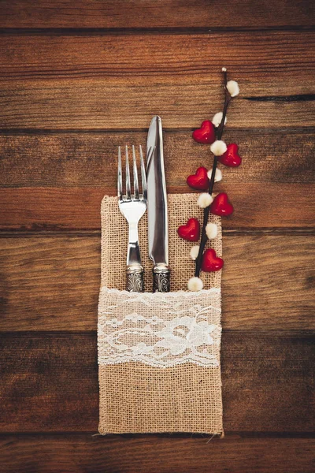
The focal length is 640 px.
(1) Quick one: is the burlap cutlery pouch under 24 cm wide? Write 1 for yes and 0 for no.
Solution: 1
(2) Before I go further, how long is the twig? Report lengths in cm.
Solution: 18.9
(3) I'm wondering whether the white lace trim is less wide than 3 cm. Write 1 for yes and 0 for no.
Solution: 0
(4) Estimate depth: the burlap cutlery pouch. Report lengths in cm.
Solution: 56.9
(5) Measure the straight-line distance from the burlap cutlery pouch near (x=157, y=336) to the white lace trim near (x=159, y=327). Report lengths in cm.
Solution: 0.8
